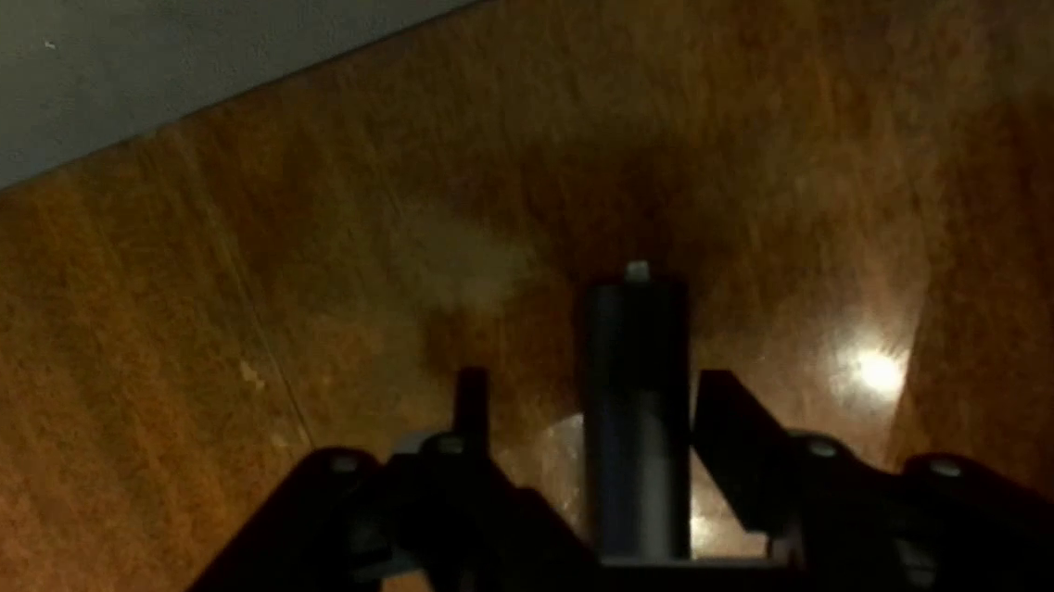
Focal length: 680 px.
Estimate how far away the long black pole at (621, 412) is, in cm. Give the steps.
Physical size ≈ 2.5 cm
Opposite edges: (583, 412), (690, 412)
Size in the image = 690 - 583 = 107 px
Distance = focal length * physical size / size in the image = 680 * 2.5 / 107 = 15.9 cm
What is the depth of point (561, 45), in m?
0.170
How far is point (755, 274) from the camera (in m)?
0.178
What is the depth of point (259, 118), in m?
0.180
